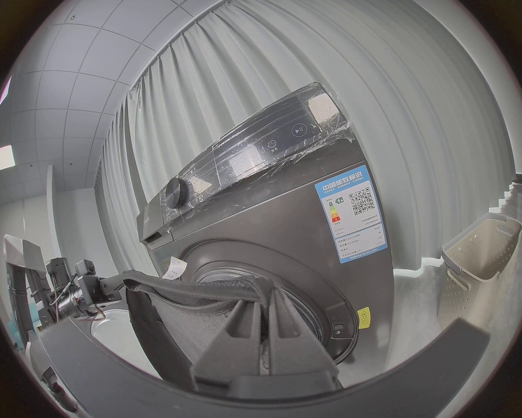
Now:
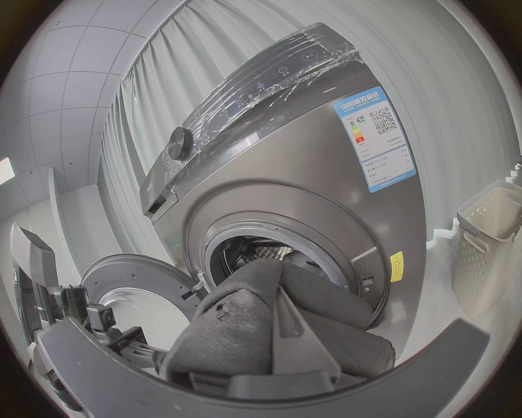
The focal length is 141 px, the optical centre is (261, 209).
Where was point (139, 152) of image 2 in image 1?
[139, 167]
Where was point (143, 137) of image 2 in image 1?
[143, 152]
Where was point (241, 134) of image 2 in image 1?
[230, 200]
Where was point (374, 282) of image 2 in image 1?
[344, 327]
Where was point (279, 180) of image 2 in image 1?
[262, 244]
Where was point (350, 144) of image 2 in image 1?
[326, 223]
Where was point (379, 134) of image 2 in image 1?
[355, 214]
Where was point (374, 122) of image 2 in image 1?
[352, 203]
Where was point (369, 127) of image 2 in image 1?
[346, 208]
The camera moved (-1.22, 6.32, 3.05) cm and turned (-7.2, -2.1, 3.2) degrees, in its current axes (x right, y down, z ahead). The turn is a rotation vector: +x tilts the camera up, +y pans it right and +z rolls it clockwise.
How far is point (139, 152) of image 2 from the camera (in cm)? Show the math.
Match in image 1: (139, 167)
Lens distortion: too large to triangulate
Estimated depth ≈ 104.3 cm
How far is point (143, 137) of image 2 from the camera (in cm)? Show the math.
Match in image 1: (143, 152)
Lens distortion: too large to triangulate
Estimated depth ≈ 98.0 cm
